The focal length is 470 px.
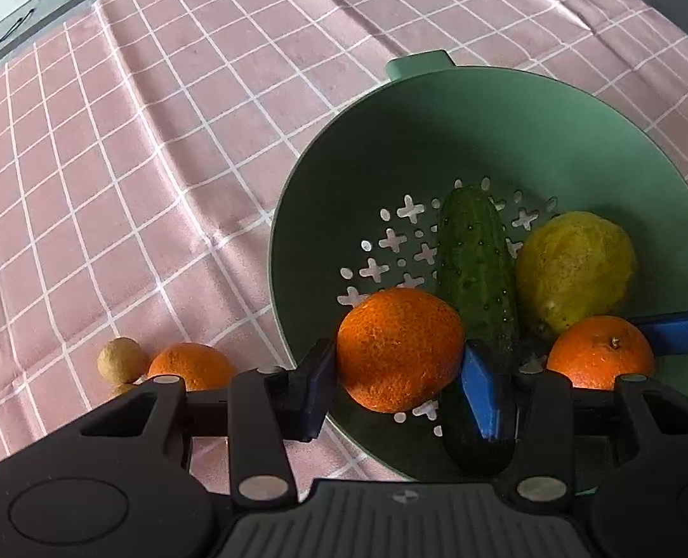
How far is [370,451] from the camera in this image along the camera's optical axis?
14.8cm

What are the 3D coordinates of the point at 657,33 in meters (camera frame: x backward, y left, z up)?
(-0.325, -0.288, 0.226)

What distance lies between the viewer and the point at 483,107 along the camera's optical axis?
0.23 meters

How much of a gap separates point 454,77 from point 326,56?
149 mm

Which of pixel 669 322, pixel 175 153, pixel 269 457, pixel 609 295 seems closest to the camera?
pixel 269 457

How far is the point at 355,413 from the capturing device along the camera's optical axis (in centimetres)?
17.2

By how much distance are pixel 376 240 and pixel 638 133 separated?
15.2 centimetres

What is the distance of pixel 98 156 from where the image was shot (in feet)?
1.01

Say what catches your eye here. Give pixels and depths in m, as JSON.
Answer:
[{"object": "green colander", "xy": [529, 113], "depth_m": 0.223}, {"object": "yellow-green citrus", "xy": [577, 272], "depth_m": 0.192}, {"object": "small brown round fruit", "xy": [121, 359], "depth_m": 0.232}, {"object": "cucumber", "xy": [475, 253], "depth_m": 0.217}, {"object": "orange", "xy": [399, 348], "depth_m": 0.138}]

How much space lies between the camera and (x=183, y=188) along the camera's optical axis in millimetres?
286

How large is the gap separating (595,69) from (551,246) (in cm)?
20.8

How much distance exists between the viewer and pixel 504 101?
221mm

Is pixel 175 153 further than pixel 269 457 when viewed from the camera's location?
Yes

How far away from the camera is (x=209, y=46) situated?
34.1cm

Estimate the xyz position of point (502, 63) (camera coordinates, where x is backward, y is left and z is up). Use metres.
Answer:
(-0.311, -0.115, 0.160)

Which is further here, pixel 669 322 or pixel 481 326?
pixel 481 326

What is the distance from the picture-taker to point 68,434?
0.07 m

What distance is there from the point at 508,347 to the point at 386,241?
10.1 cm
